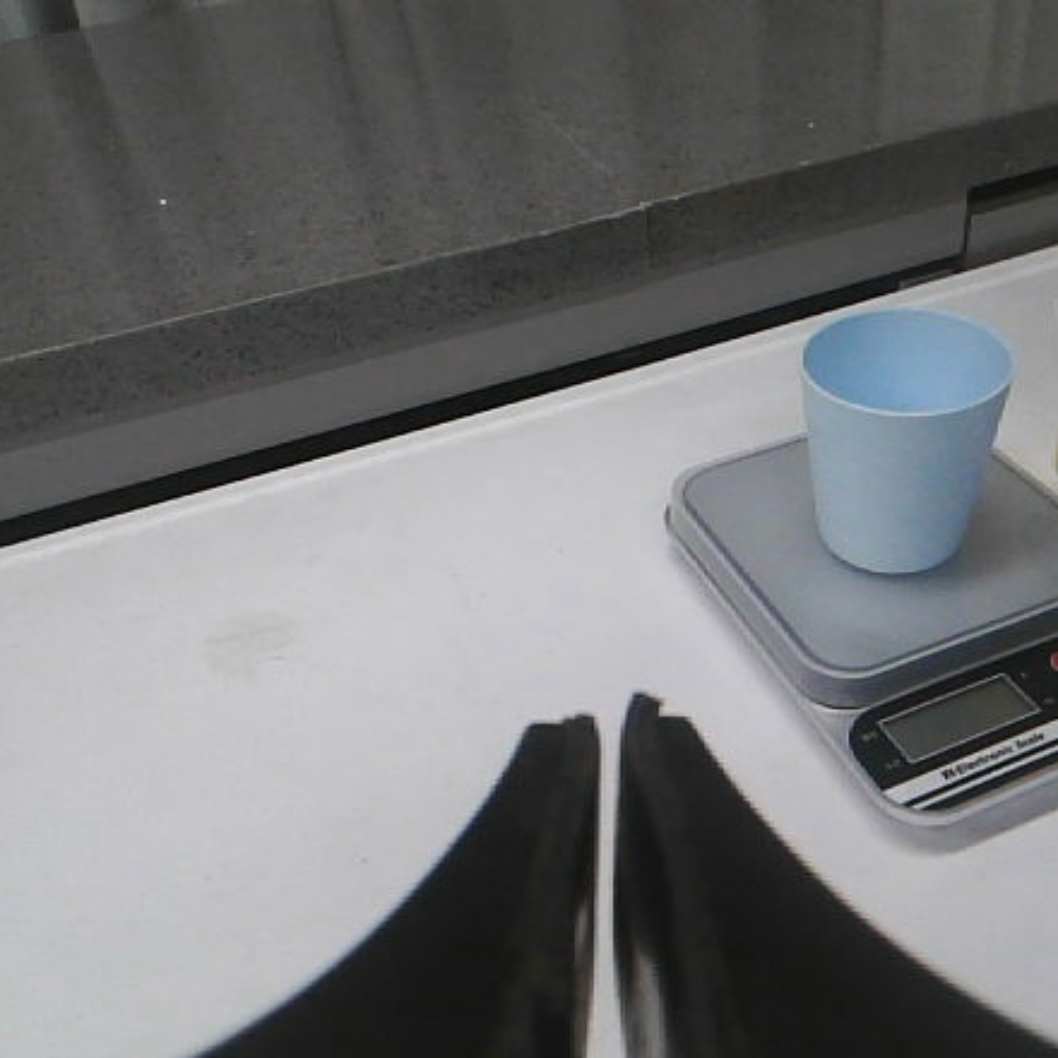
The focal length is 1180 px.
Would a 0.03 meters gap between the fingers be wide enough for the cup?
no
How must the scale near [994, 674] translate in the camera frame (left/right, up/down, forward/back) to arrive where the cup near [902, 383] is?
0.03 meters to the left; 0.11 meters up; 0.03 meters forward
